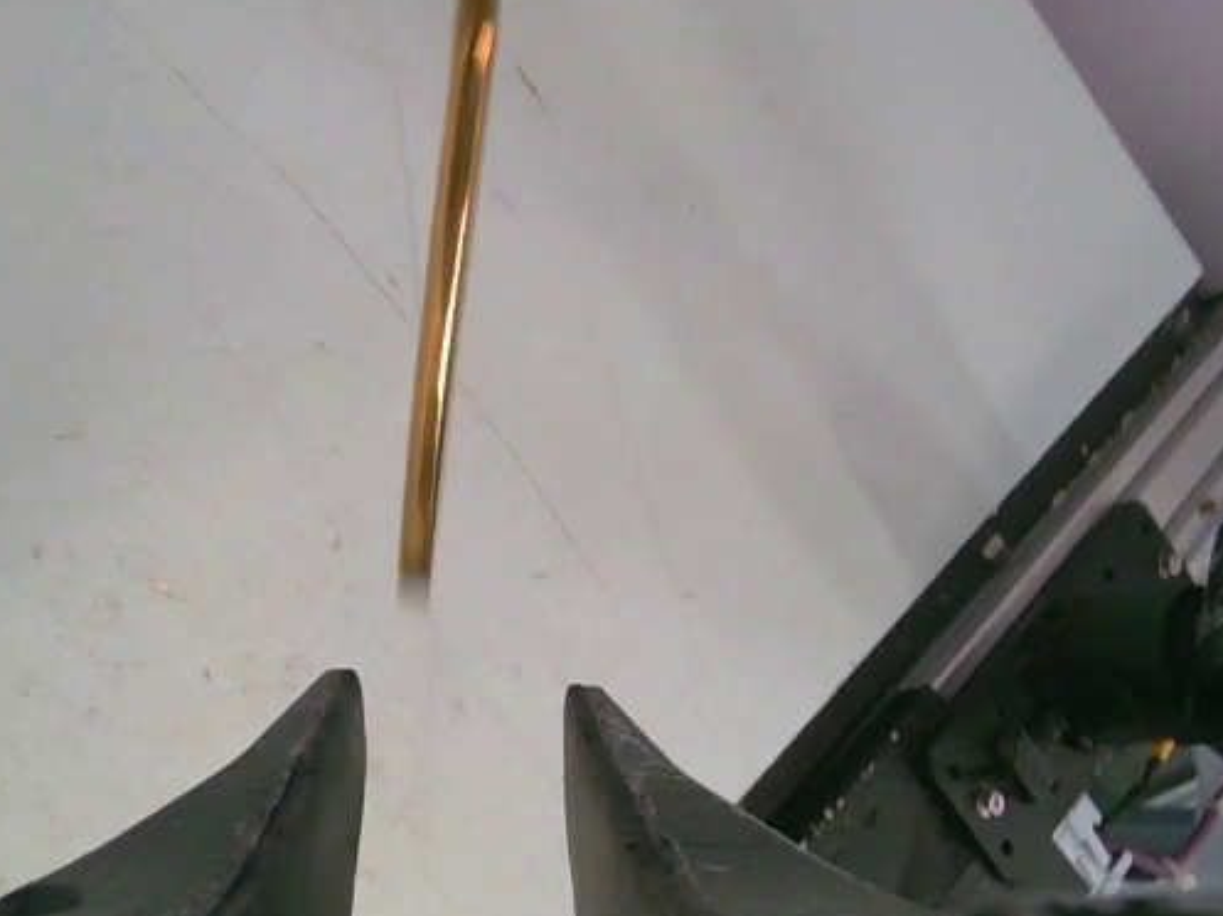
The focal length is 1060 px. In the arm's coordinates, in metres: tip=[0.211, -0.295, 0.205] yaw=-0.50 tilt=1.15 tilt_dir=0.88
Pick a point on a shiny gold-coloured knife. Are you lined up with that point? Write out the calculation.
Shiny gold-coloured knife: pixel (466, 109)
Where the gripper would land if it went straight down: (210, 777)
Gap right in the image ≈ 0.081 m
Gap up in the image ≈ 0.254 m
Image right, in the arm's axes = (cos(yaw), sin(yaw)) = (cos(-0.50), sin(-0.50)) = (0.878, -0.479)
Image up, in the arm's axes = (-sin(yaw), cos(yaw)) = (0.479, 0.878)
Move = gap right × image right + gap up × image up = 0.081 × (0.878, -0.479) + 0.254 × (0.479, 0.878) = (0.193, 0.184) m
Goal = tip + move = (0.211, -0.295) + (0.193, 0.184) = (0.404, -0.111) m
Distance to move = √(0.193² + 0.184²) = 0.267 m
Lined up (within 0.02 m)? 0.267 ≥ 0.02, so no
